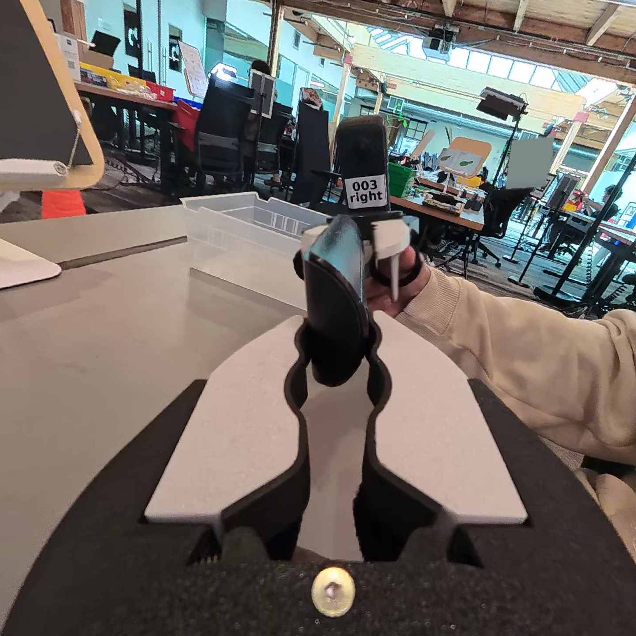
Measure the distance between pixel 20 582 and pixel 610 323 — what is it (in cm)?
54.4

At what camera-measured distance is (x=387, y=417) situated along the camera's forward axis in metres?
0.080

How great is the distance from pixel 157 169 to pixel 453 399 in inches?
198.14

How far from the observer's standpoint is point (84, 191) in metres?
3.154

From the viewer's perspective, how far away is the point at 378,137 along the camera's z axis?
0.321 m

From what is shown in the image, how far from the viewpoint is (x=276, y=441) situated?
7.5 cm

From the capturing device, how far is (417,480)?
65 millimetres

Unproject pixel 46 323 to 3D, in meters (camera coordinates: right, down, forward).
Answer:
(-0.274, 0.008, 0.382)

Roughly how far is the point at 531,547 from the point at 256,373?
2.78 inches

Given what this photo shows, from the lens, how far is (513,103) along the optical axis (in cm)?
233.3

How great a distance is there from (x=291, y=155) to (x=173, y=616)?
5.062 metres

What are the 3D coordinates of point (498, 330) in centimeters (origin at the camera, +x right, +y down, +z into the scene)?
(19.7, 1.4, 36.9)

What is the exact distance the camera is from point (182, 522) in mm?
61

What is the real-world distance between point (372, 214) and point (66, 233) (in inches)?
20.60

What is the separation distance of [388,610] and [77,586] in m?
0.046

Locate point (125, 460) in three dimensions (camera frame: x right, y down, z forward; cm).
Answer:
(-3.9, 2.9, 7.3)

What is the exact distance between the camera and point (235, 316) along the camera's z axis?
47.8 cm

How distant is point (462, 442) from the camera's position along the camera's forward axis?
7.2 cm
